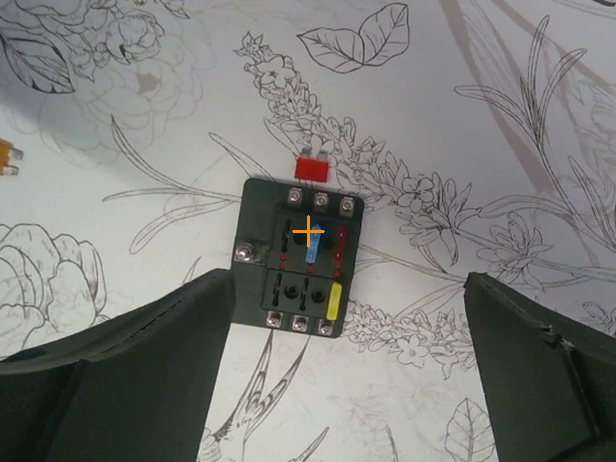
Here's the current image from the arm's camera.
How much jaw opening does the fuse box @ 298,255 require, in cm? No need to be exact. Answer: Around 7 centimetres, I'd say.
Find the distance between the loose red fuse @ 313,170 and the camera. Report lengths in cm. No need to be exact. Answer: About 25 centimetres.
